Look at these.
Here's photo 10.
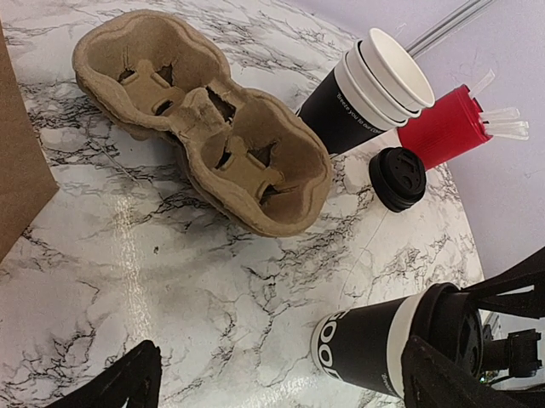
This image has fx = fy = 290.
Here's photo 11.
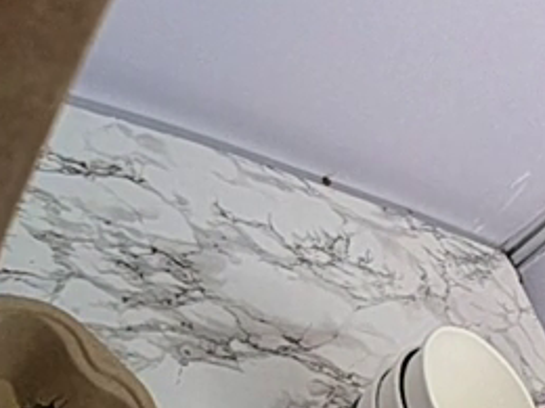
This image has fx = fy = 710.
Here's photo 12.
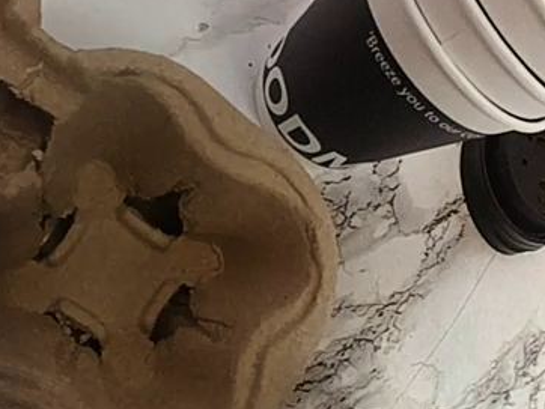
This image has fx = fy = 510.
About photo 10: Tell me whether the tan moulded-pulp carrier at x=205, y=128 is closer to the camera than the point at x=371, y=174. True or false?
True.

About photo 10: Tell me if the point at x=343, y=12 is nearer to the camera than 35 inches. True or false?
True.

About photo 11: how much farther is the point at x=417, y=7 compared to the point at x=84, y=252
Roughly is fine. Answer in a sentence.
That's about 7 inches.

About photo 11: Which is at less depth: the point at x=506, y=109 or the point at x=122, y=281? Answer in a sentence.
The nearer one is the point at x=122, y=281.

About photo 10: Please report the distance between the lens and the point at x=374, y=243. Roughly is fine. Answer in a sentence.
I'd estimate 13 inches.

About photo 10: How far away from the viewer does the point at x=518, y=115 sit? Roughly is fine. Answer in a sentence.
The camera is 12 inches from the point at x=518, y=115.

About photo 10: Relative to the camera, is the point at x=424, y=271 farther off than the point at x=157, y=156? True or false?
True.

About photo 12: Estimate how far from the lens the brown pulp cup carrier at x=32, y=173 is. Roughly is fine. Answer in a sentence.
Its depth is about 5 inches.

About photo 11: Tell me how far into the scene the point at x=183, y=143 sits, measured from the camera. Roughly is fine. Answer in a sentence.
The depth is 23 inches.

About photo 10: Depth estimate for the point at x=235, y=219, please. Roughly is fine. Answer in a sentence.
It's roughly 7 inches from the lens.

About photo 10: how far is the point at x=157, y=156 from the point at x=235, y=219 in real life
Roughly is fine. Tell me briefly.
About 4 inches.

